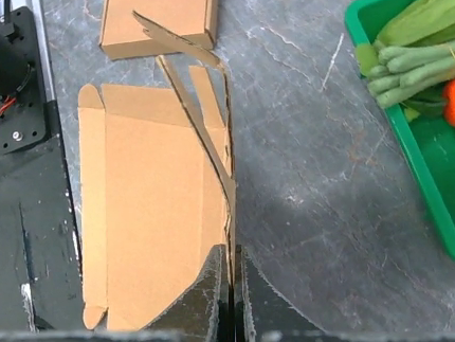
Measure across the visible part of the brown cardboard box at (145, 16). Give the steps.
Actual span ≈ 13.5 cm
Opposite edges: (102, 22), (217, 8)
Span in pixels = √((217 − 102)² + (22 − 8)²) = 116 px
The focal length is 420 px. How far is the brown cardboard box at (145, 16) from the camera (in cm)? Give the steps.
Depth = focal length × actual span / span in pixels = 420 × 13.5 / 116 = 48.9 cm
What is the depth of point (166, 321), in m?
0.08
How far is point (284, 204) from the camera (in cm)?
40.0
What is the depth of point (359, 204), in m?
0.38
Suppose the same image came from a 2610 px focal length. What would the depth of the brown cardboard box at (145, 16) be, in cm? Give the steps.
Depth = focal length × actual span / span in pixels = 2610 × 13.5 / 116 = 303.8 cm
